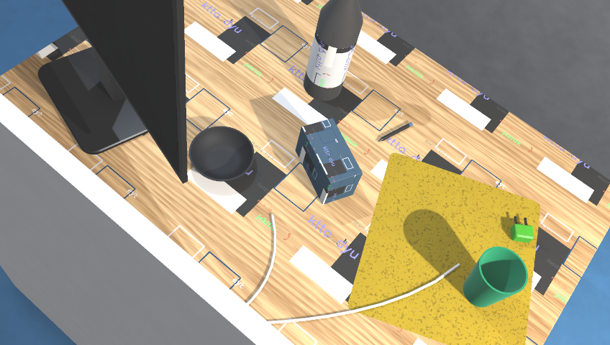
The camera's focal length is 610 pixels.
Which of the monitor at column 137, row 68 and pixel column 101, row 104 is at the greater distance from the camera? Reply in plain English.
Comparing the monitor at column 137, row 68 with pixel column 101, row 104, the object at greater depth is pixel column 101, row 104.

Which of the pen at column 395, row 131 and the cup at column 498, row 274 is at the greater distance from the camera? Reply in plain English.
Comparing the pen at column 395, row 131 with the cup at column 498, row 274, the object at greater depth is the pen.

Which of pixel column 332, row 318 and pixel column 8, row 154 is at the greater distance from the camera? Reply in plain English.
Comparing pixel column 332, row 318 with pixel column 8, row 154, the object at greater depth is pixel column 332, row 318.

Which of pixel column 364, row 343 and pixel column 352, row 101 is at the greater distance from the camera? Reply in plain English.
Comparing pixel column 364, row 343 with pixel column 352, row 101, the object at greater depth is pixel column 352, row 101.

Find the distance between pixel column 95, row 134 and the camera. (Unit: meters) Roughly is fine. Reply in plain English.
Looking through the camera, pixel column 95, row 134 is about 1.06 m away.

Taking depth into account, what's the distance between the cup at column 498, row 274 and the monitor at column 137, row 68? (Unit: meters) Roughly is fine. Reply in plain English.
The 3D distance between the cup at column 498, row 274 and the monitor at column 137, row 68 comes to 0.65 m.

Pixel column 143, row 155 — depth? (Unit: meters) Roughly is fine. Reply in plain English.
Pixel column 143, row 155 has a depth from the camera of 1.06 m.

